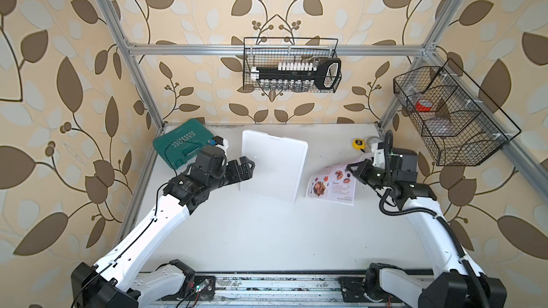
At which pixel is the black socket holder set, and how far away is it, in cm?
(323, 73), 85.6 cm
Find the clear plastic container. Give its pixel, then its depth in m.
(436, 127), 0.739 m
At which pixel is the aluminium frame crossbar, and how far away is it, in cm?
(129, 49), 93.0 cm
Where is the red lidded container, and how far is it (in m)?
(423, 105), 0.824 m
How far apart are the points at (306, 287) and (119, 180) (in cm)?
79.7
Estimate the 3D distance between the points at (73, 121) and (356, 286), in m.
1.019
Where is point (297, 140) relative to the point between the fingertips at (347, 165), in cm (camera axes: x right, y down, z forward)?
-18.4, -8.6, -4.6
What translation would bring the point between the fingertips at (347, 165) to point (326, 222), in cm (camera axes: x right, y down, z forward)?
-6.1, 21.4, 4.7
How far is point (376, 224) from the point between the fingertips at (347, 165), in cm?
26.7
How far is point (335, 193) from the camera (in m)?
0.825
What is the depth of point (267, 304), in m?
0.731
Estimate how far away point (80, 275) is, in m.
0.394
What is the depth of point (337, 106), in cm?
118.5
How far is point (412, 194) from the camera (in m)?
0.550
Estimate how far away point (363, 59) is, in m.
0.982
